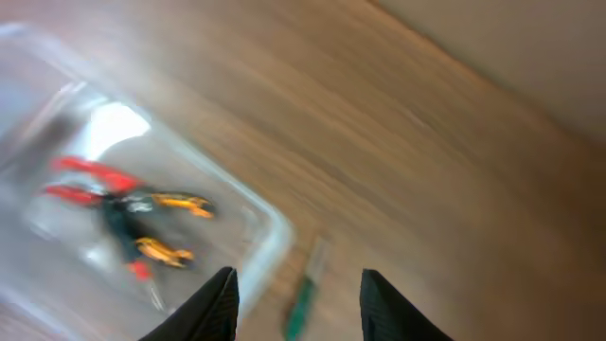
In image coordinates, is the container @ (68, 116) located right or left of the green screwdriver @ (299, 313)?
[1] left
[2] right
1
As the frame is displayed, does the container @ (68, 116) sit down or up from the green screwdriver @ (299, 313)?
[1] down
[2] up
2
